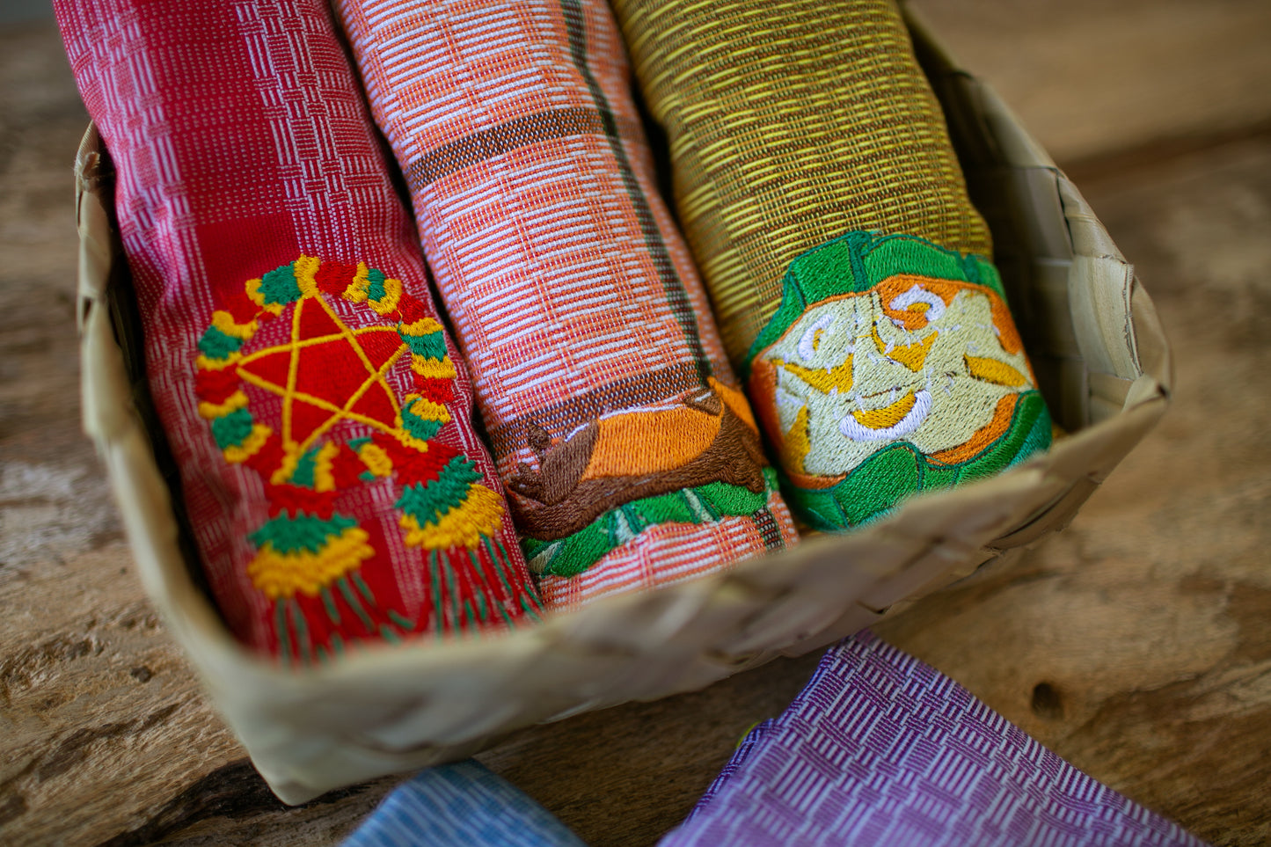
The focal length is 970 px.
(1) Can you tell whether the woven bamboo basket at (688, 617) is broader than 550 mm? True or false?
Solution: False
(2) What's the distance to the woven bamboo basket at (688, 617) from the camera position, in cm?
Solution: 21.7 cm
